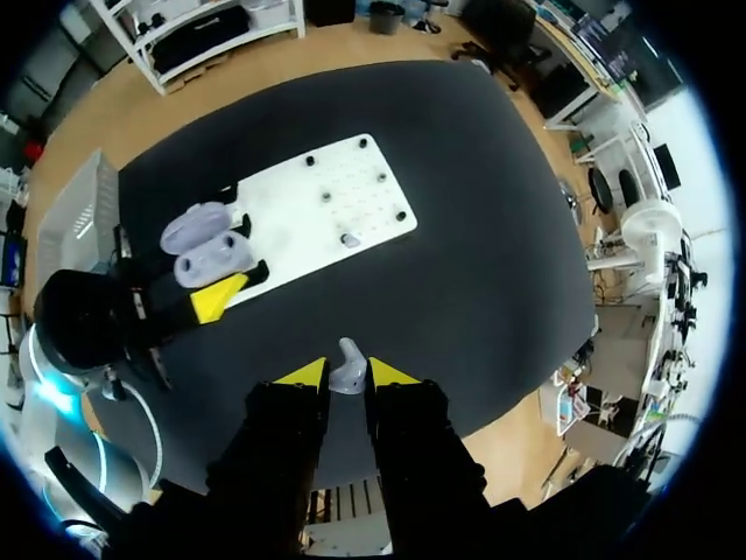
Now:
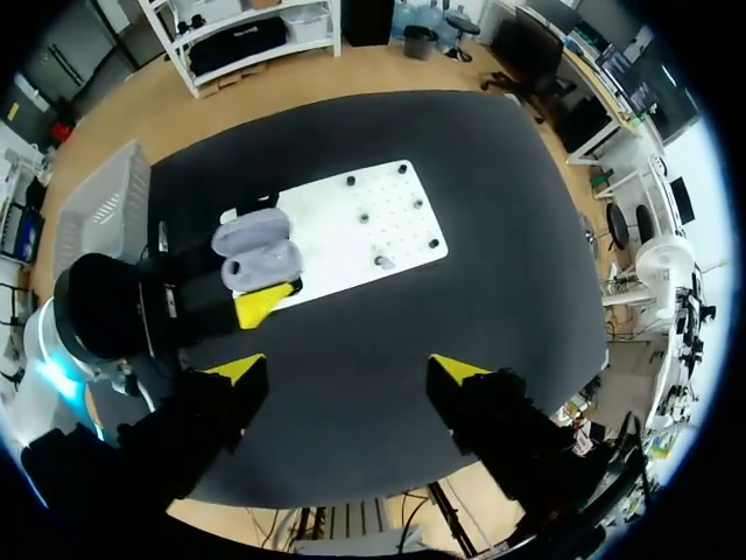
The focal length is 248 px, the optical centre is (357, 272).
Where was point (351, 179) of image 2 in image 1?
[310, 158]
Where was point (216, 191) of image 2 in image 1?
[182, 187]
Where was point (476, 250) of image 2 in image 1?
[446, 220]
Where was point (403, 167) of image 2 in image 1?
[364, 141]
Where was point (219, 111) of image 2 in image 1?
[186, 104]
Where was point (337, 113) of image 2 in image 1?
[295, 94]
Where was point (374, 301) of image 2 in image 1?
[344, 281]
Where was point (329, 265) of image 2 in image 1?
[294, 248]
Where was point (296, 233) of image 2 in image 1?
[256, 220]
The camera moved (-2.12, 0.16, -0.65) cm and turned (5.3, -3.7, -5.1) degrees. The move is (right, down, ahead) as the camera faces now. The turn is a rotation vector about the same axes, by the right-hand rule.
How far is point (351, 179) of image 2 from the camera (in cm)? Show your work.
In image 1: (310, 158)
Lens distortion: too large to triangulate
Depth ≈ 32.6 cm
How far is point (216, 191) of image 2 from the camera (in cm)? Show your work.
In image 1: (182, 187)
Lens distortion: too large to triangulate
Depth ≈ 33.4 cm
